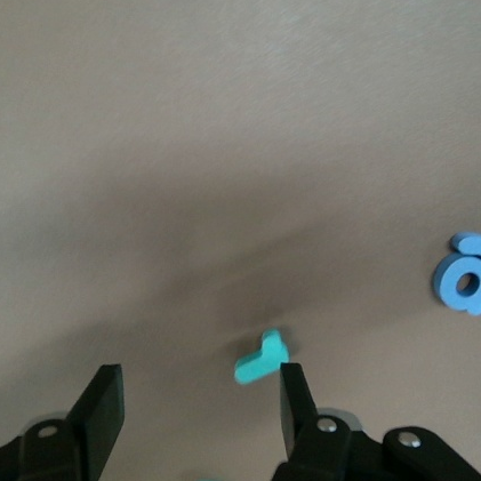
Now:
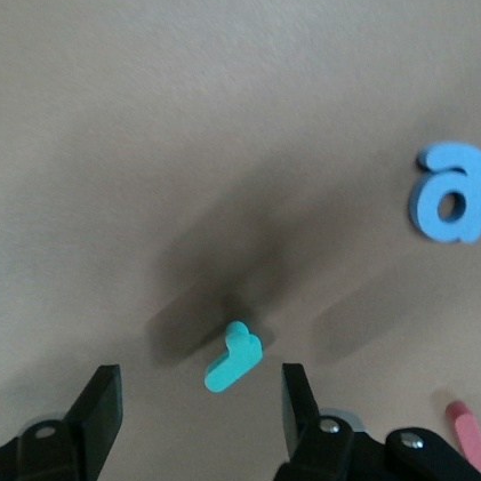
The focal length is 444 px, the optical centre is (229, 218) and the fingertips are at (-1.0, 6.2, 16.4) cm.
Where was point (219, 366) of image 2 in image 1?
[249, 363]
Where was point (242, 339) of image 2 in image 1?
[275, 345]
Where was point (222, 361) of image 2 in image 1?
[253, 359]
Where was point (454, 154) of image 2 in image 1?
[480, 245]
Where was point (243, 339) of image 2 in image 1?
[276, 345]
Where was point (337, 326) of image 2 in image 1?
[352, 352]
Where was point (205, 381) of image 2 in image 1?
[234, 372]
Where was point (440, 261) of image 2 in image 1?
[446, 323]
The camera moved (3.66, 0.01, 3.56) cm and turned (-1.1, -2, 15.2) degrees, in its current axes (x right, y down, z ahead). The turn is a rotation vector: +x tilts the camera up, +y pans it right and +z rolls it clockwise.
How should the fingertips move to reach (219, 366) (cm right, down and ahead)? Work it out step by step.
Match in image 1: (249, 363)
Lens distortion: small
Corrected for the turn = (249, 363) rotated by (1.1, 2, -15.2) degrees = (300, 342)
Shift in x = 300 - 219 = 81 px
Pixels from centre = 300 - 229 = 71 px
Depth = (focal length * move right - pixels from centre * move ahead) / shift = (444 * 3.66 - 71 * 3.56) / 81 = (1625.04 - 252.76) / 81 = 1372.28 / 81 = 16.9 cm
Right of the camera = (x - centre x) * depth / focal length = (219 - 229) * 16.9 / 444 = -0.4 cm
Down from the camera = (y - centre y) * depth / focal length = (366 - 218) * 16.9 / 444 = 5.6 cm
From the fingertips = (right, down, depth) - fingertips = (-0.4, 5.6, 16.9) - (-1.0, 6.2, 16.4) = (0.6, -0.6, 0.5) cm
Is that point where the fingertips would close? maybe
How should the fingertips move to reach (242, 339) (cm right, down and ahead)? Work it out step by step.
Match in image 1: (275, 345)
Lens distortion: small
Corrected for the turn = (275, 345) rotated by (1.1, 2, -15.2) degrees = (321, 318)
Shift in x = 321 - 242 = 79 px
Pixels from centre = 321 - 229 = 92 px
Depth = (focal length * move right - pixels from centre * move ahead) / shift = (444 * 3.66 - 92 * 3.56) / 79 = (1625.04 - 327.52) / 79 = 1297.52 / 79 = 16.4 cm
Right of the camera = (x - centre x) * depth / focal length = (242 - 229) * 16.4 / 444 = 0.5 cm
Down from the camera = (y - centre y) * depth / focal length = (339 - 218) * 16.4 / 444 = 4.5 cm
From the fingertips = (right, down, depth) - fingertips = (0.5, 4.5, 16.4) - (-1.0, 6.2, 16.4) = (1.5, -1.7, 0.0) cm
Is that point where the fingertips would close? maybe
